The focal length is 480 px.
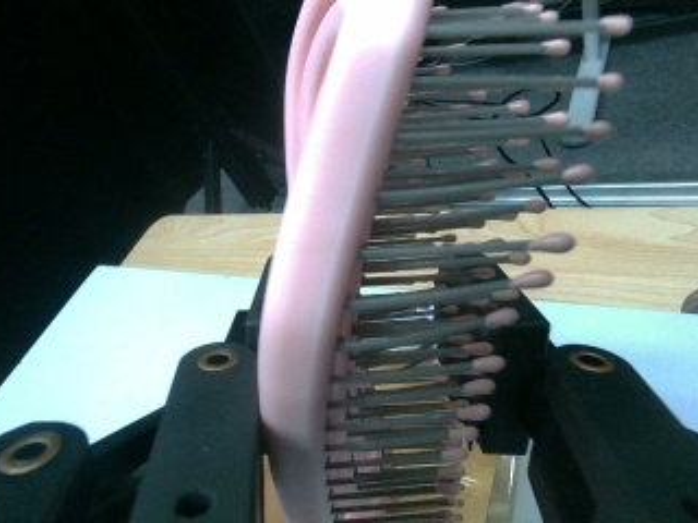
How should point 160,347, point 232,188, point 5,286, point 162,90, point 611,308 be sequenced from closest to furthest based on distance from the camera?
point 611,308
point 160,347
point 5,286
point 162,90
point 232,188

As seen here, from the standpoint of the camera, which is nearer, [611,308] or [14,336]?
[611,308]

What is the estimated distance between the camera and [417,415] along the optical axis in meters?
0.075

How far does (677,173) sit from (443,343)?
125.3 centimetres

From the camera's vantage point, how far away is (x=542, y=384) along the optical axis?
0.076m

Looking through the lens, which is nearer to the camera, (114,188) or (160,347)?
(160,347)

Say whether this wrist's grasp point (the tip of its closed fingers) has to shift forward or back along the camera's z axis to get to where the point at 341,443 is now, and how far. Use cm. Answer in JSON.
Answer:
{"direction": "back", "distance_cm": 4.0}

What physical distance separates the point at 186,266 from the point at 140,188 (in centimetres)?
92.3

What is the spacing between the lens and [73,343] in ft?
1.433

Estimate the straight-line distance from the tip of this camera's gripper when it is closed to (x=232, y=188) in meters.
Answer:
1.573

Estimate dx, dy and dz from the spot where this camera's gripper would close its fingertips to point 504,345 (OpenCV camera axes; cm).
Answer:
(2.1, 0.7, -3.7)

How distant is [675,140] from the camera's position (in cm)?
114.6

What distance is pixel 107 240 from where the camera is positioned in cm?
120.9

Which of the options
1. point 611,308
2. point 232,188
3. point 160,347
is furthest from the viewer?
point 232,188

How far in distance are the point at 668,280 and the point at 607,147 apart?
1076 mm

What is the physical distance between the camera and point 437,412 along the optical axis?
76 millimetres

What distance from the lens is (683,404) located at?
0.224 meters

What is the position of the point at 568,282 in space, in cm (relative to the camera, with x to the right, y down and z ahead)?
(14.1, 1.3, 31.1)

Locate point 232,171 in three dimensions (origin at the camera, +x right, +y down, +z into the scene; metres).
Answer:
(-0.374, -0.290, 1.503)

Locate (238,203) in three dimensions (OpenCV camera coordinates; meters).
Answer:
(-0.385, -0.202, 1.638)

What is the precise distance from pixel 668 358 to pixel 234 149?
1.377 m

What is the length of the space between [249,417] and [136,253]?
531 millimetres

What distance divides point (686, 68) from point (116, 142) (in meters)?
1.518

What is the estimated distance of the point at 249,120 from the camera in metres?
1.498

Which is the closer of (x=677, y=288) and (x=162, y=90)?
(x=677, y=288)

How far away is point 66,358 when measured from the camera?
16.68 inches

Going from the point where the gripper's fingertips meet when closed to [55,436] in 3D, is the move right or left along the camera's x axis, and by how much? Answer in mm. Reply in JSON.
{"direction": "left", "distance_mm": 40}
